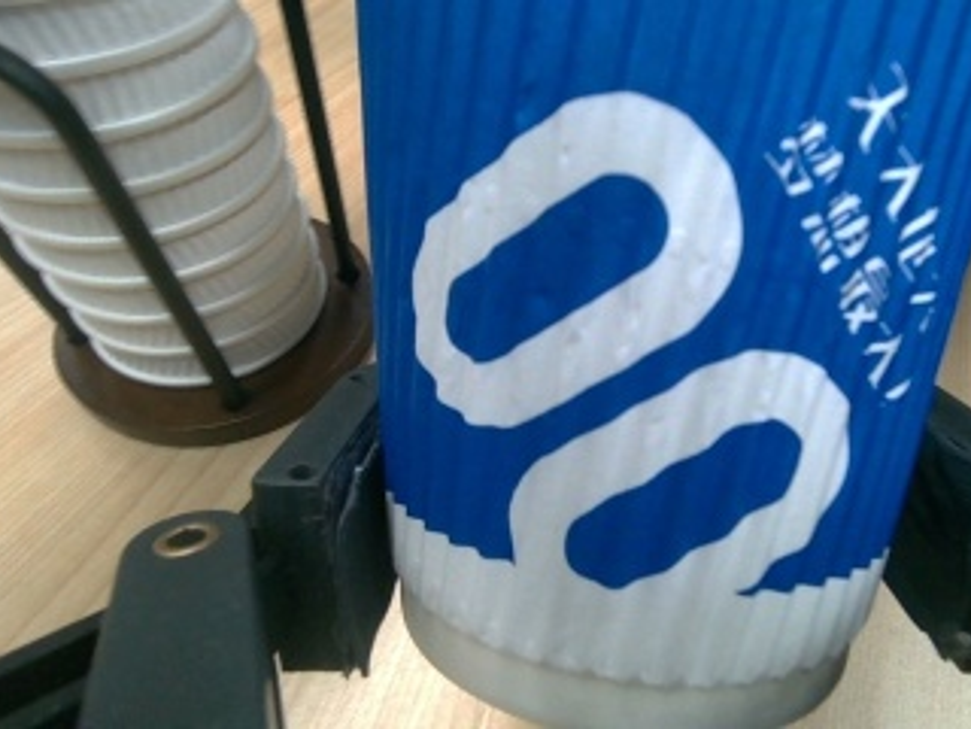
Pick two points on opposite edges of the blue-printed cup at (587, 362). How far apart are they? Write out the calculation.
Physical span ≈ 5.2 cm
Endpoints: (380, 362), (936, 362)
Apparent span = 936 - 380 = 556 px
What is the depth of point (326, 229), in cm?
25.6
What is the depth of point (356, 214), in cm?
28.6
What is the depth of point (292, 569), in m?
0.068
